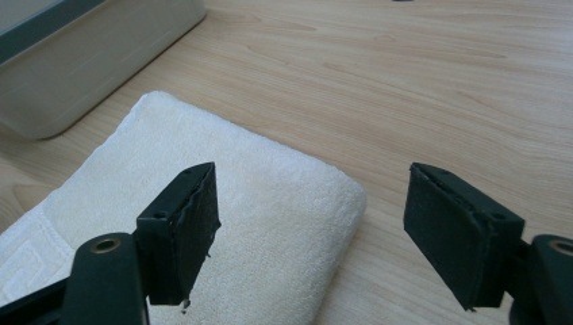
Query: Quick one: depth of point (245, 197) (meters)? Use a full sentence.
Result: Looking through the camera, point (245, 197) is about 0.149 m away.
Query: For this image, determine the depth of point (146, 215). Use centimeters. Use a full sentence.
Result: The distance from the camera to point (146, 215) is 6.5 cm.
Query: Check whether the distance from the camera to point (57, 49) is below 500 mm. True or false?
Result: true
